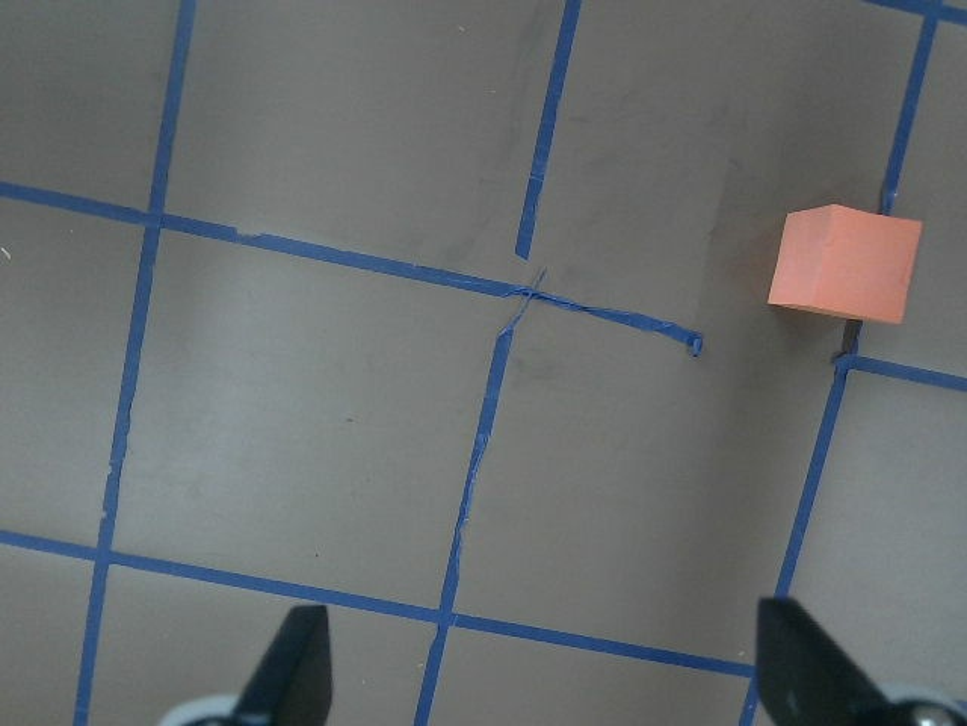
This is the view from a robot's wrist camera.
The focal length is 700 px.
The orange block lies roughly 355 millimetres from the fingertips.
